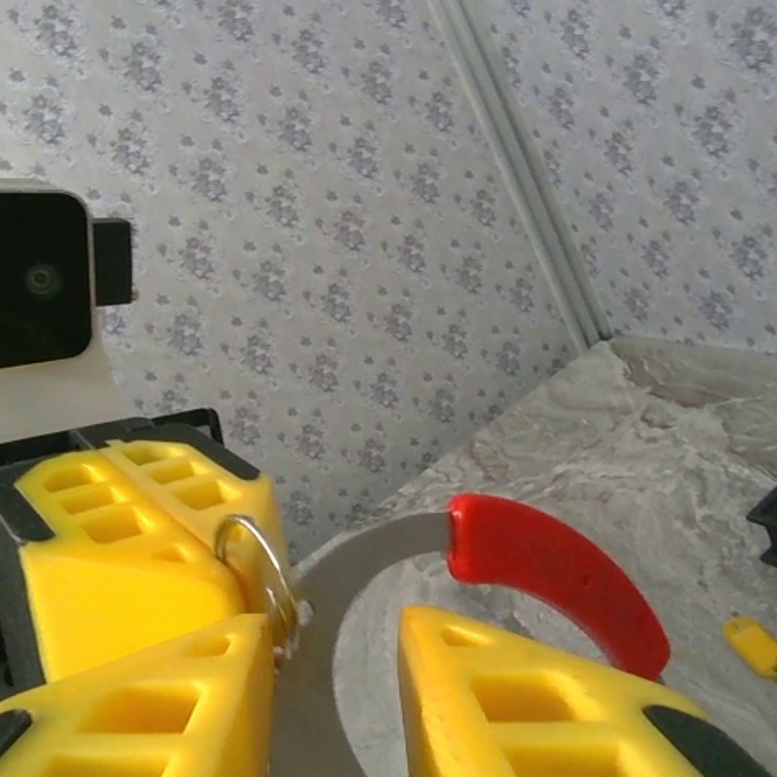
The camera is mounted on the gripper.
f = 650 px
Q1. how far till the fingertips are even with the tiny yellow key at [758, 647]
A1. 22.5 cm

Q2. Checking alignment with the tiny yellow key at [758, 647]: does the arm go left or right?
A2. Right

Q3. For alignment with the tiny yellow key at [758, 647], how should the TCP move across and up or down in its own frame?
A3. 26.9 cm to the right, 24.2 cm down

